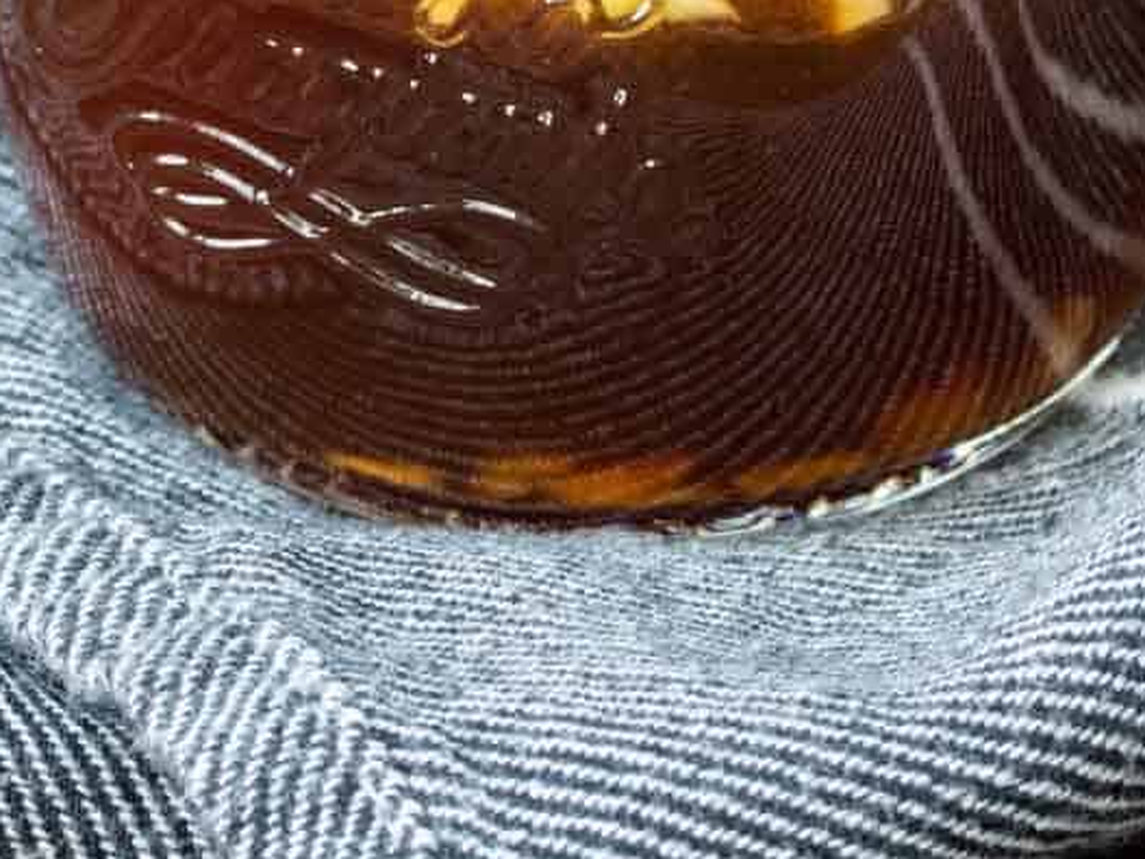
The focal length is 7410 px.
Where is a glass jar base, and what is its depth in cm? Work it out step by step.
Pixel: (659, 523)
Endpoints: (214, 453), (1096, 375)
Size in the image = √((1096 - 214)² + (453 - 375)²) = 885 px
Physical size ≈ 6.7 cm
Distance = focal length · physical size / size in the image = 7410 · 6.7 / 885 = 56.1 cm
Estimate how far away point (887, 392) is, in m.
0.557
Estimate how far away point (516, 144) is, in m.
0.534
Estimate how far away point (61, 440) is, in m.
0.559
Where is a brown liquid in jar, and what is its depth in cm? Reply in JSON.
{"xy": [602, 29], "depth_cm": 52.8}
